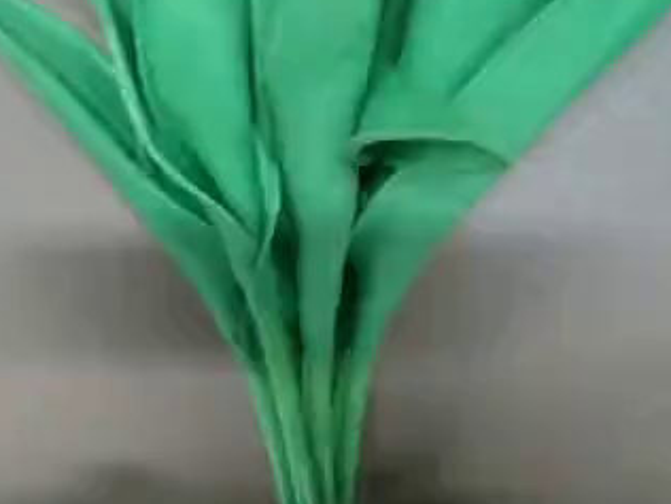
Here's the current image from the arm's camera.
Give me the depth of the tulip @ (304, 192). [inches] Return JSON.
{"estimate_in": 5.8}
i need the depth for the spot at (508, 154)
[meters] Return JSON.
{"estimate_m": 0.152}
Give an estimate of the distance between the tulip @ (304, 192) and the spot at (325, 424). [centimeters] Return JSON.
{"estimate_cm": 5.4}
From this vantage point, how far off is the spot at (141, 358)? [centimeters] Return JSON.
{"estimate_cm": 20.8}
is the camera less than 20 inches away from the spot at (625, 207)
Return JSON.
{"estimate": true}
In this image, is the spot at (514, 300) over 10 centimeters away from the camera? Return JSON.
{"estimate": true}
